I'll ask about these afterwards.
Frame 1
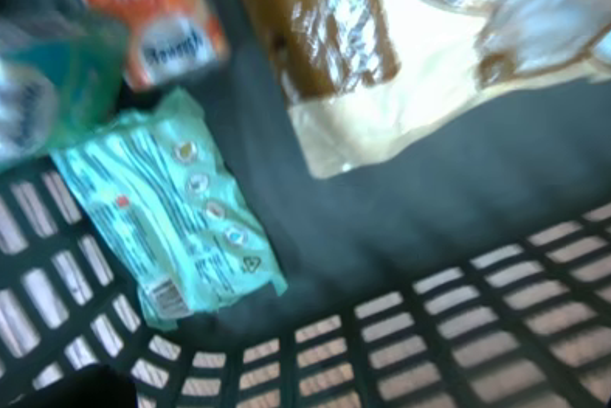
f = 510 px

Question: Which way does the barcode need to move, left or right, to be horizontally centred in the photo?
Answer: right

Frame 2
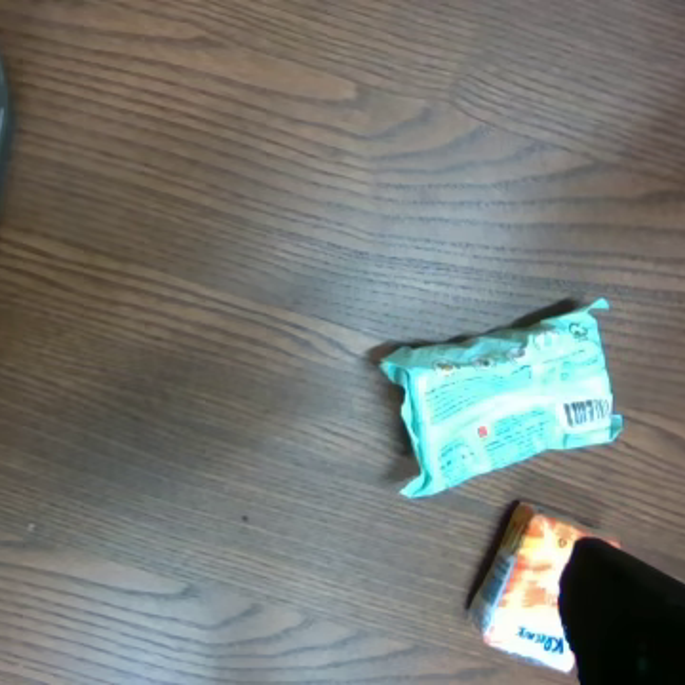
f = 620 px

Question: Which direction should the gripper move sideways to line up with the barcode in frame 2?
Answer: right

